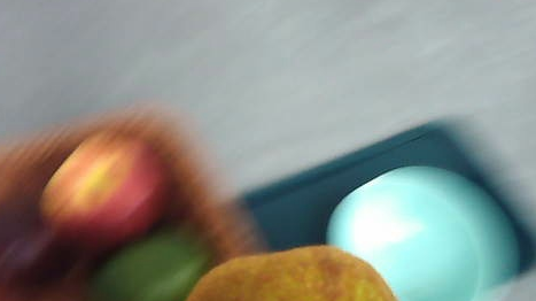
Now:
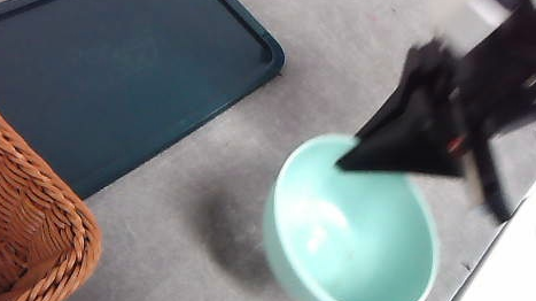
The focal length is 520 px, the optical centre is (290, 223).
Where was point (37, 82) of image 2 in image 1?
hidden
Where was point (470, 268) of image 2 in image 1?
out of view
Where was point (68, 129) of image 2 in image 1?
out of view
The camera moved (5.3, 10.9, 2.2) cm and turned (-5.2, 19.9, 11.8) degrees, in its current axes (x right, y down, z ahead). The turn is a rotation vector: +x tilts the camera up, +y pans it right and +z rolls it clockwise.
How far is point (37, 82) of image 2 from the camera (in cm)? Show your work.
In image 1: hidden, so can't triangulate
Estimated depth: about 38.5 cm
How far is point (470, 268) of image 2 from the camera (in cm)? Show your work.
In image 1: out of view, so can't triangulate
Estimated depth: about 47.6 cm
